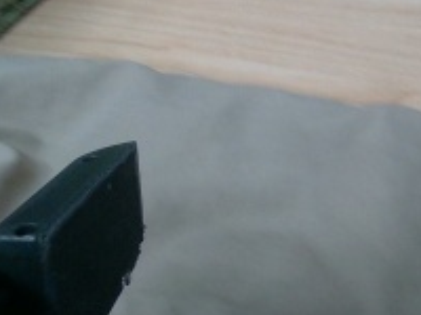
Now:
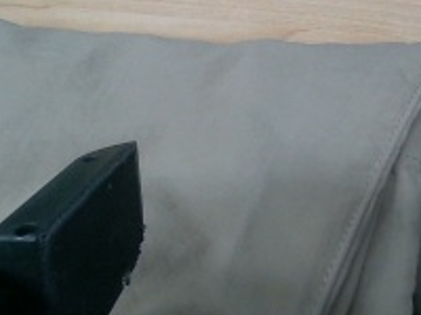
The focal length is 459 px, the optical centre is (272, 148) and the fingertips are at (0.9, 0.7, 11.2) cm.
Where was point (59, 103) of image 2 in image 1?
[202, 152]
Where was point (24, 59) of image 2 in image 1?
[165, 105]
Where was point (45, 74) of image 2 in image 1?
[186, 121]
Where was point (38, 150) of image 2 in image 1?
[186, 195]
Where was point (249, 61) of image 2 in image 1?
[381, 125]
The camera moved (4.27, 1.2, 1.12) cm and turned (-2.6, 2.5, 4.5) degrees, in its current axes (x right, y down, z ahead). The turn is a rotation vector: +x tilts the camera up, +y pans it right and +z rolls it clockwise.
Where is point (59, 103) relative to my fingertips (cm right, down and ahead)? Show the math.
Match in image 1: (202, 152)
Lens distortion: small
Corrected for the turn = (202, 152) rotated by (2.6, -2.5, -4.5) degrees = (181, 137)
Parallax in x = 181 - 59 = 122 px
Pixels from centre = 181 - 272 = -91 px
Depth = (focal length · move right - pixels from centre · move ahead) / parallax = (459 · 4.27 - (-91) · 1.12) / 122 = (1959.93 - (-101.92)) / 122 = 2061.85 / 122 = 16.9 cm
Right of the camera = (x - centre x) · depth / focal length = (59 - 272) · 16.9 / 459 = -7.8 cm
Down from the camera = (y - centre y) · depth / focal length = (103 - 148) · 16.9 / 459 = -1.7 cm
Offset = (right, down, depth) - fingertips = (-7.8, -1.7, 16.9) - (0.9, 0.7, 11.2) = (-8.7, -2.4, 5.7) cm
Would closing now pinch that exact spot? no
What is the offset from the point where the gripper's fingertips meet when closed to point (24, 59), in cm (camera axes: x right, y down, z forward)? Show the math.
Match in image 1: (165, 105)
Lens distortion: small
Corrected for the turn = (165, 105) rotated by (2.6, -2.5, -4.5) degrees = (139, 93)
Parallax in x = 139 - 24 = 115 px
Pixels from centre = 139 - 272 = -133 px
Depth = (focal length · move right - pixels from centre · move ahead) / parallax = (459 · 4.27 - (-133) · 1.12) / 115 = (1959.93 - (-148.96)) / 115 = 2108.89 / 115 = 18.3 cm
Right of the camera = (x - centre x) · depth / focal length = (24 - 272) · 18.3 / 459 = -9.9 cm
Down from the camera = (y - centre y) · depth / focal length = (59 - 148) · 18.3 / 459 = -3.5 cm
Offset = (right, down, depth) - fingertips = (-9.9, -3.5, 18.3) - (0.9, 0.7, 11.2) = (-10.8, -4.2, 7.1) cm
Would closing now pinch that exact spot? no
